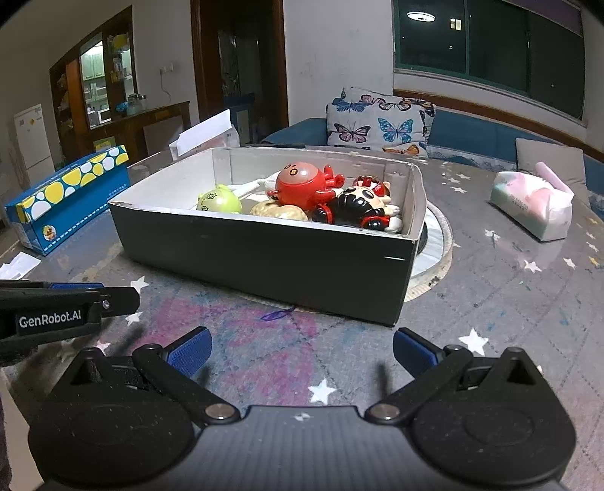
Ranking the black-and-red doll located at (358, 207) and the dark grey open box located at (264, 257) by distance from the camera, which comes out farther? the black-and-red doll
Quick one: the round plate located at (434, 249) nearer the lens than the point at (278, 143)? yes
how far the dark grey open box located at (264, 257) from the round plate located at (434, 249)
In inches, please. about 7.2 inches
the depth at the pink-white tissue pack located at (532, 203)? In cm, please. about 27.5 centimetres
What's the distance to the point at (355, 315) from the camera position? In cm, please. about 19.6 centimetres
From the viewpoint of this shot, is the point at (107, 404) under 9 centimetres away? yes
